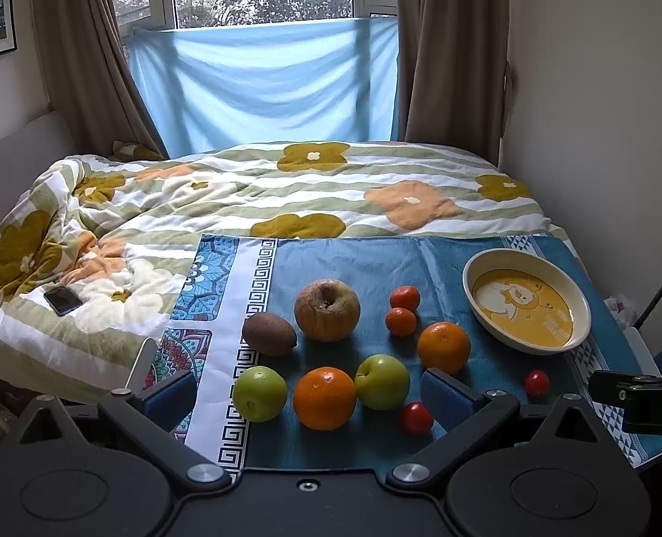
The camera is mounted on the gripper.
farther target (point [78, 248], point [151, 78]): point [151, 78]
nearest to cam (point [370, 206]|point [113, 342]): point [113, 342]
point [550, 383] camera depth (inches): 13.6
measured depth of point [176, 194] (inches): 43.5
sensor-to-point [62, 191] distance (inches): 33.4
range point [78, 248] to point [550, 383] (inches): 46.0
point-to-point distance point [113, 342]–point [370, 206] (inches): 30.7
